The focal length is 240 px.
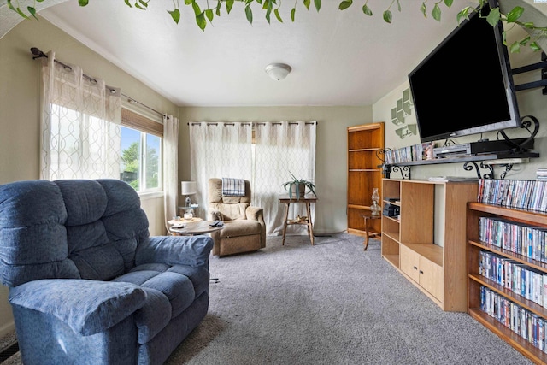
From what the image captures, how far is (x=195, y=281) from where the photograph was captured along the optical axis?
164 centimetres

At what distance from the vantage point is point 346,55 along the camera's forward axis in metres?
2.59

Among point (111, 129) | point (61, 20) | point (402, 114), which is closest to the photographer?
point (61, 20)

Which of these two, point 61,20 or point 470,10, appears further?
point 61,20

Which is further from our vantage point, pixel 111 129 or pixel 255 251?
pixel 255 251

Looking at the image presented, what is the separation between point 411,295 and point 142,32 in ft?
11.2

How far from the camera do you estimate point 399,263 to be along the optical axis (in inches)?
108

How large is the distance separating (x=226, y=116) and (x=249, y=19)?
12.4 ft

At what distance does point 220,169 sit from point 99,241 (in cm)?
283

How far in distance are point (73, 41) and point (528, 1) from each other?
3357mm

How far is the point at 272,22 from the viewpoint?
6.77 feet

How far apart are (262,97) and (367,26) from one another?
2150 millimetres

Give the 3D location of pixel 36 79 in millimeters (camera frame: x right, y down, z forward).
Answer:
(-1882, -814, 1927)

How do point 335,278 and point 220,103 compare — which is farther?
point 220,103

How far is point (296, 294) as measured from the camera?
2.24 meters

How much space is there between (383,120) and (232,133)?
2620mm

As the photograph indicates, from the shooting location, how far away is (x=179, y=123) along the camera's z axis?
4543 mm

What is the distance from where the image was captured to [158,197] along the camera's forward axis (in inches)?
152

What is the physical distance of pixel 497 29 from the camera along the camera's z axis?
1511 millimetres

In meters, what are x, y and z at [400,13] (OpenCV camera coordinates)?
(1.00, -1.33, 1.91)

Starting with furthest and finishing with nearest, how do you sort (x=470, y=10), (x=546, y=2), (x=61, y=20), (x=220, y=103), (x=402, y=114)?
(x=220, y=103), (x=402, y=114), (x=61, y=20), (x=470, y=10), (x=546, y=2)

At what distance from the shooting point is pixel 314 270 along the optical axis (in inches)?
110

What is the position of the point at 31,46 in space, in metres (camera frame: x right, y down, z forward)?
(-1.88, -1.05, 1.88)
